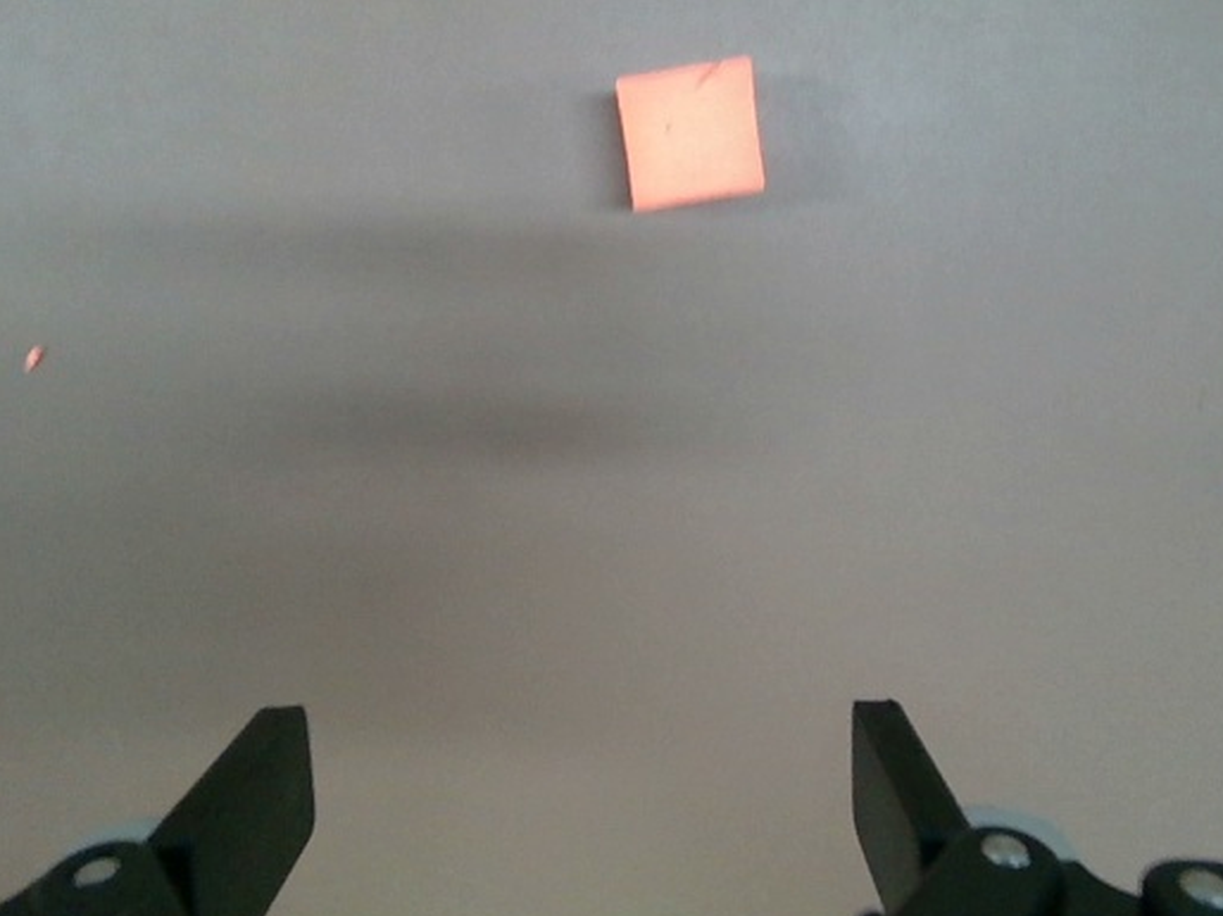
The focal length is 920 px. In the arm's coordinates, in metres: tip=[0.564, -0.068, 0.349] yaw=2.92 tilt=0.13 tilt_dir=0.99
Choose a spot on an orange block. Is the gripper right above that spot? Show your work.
Orange block: at (688, 117)
Where the gripper would land: (645, 343)
Offset right in the picture ~ 0.023 m
Offset up in the picture ~ 0.117 m
Picture right, in the arm's axes = (cos(yaw), sin(yaw)) = (cos(2.92), sin(2.92)) = (-0.976, 0.220)
Picture up, in the arm's axes = (-sin(yaw), cos(yaw)) = (-0.220, -0.976)
Move = offset right * picture right + offset up * picture up = 0.023 * (-0.976, 0.220) + 0.117 * (-0.220, -0.976) = (-0.048, -0.109) m
Goal = tip + move = (0.564, -0.068) + (-0.048, -0.109) = (0.516, -0.177) m
Length of the move = sqrt((-0.048)**2 + (-0.109)**2) = 0.119 m
Lined up (within 0.02 m)? 0.119 >= 0.02, so no
